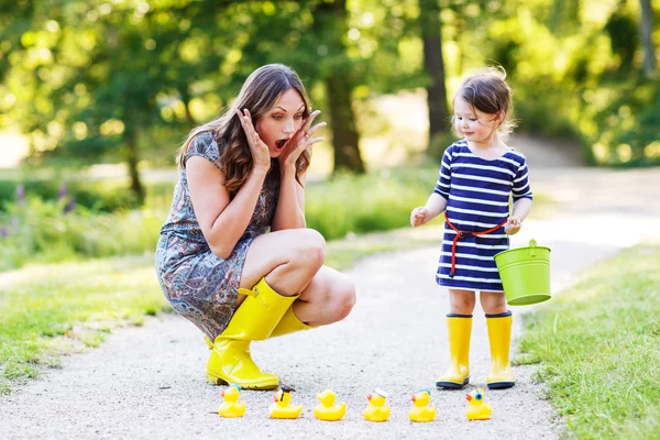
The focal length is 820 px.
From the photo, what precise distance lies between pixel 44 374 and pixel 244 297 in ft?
3.65

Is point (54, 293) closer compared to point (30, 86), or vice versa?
point (54, 293)

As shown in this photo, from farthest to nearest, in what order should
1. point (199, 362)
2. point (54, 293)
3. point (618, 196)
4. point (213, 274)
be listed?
1. point (618, 196)
2. point (54, 293)
3. point (199, 362)
4. point (213, 274)

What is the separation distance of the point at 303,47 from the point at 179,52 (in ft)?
9.41

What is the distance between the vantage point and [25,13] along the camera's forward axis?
15.2 metres

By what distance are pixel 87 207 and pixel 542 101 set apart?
47.2ft

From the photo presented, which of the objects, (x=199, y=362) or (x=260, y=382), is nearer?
(x=260, y=382)

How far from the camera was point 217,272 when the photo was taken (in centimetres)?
364

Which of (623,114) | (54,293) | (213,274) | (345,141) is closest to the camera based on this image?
(213,274)

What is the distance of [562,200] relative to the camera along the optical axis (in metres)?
13.2

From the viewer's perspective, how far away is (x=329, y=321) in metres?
3.77

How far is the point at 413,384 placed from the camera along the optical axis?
384cm

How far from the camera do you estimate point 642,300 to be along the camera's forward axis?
4930mm

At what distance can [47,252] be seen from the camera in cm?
929

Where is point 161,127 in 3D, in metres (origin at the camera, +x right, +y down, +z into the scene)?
(-3.27, -1.80, 15.92)

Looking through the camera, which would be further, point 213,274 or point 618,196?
point 618,196

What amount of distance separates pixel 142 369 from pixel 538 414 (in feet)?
6.62

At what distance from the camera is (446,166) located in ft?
12.5

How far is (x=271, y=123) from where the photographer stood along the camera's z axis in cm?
361

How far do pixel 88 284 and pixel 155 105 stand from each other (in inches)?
400

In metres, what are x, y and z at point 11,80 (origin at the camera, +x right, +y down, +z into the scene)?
(-7.22, -3.15, 18.62)

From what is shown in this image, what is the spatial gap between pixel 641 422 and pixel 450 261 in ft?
4.02

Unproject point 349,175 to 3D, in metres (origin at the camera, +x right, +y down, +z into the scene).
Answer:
(0.34, -0.78, 14.33)
